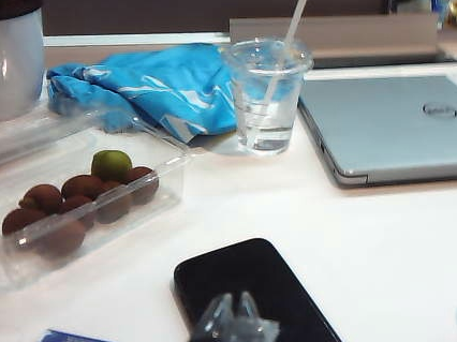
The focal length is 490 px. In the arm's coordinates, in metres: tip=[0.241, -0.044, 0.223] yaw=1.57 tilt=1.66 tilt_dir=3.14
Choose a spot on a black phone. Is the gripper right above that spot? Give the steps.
Black phone: pixel (255, 290)
Going straight down, the gripper lands: below the picture
Error right in the picture ≈ -0.003 m
Error up in the picture ≈ 0.199 m
Picture right, in the arm's axes = (cos(yaw), sin(yaw)) = (cos(1.57), sin(1.57)) = (0.001, 1.000)
Picture up, in the arm's axes = (-sin(yaw), cos(yaw)) = (-1.000, 0.001)
Move = error right × picture right + error up × picture up = -0.003 × (0.001, 1.000) + 0.199 × (-1.000, 0.001) = (-0.199, -0.003) m
New position = tip + move = (0.241, -0.044) + (-0.199, -0.003) = (0.042, -0.047) m
Length of the move = √((-0.199)² + (-0.003)²) = 0.199 m
Lined up (within 0.02 m)? 0.199 ≥ 0.02, so no
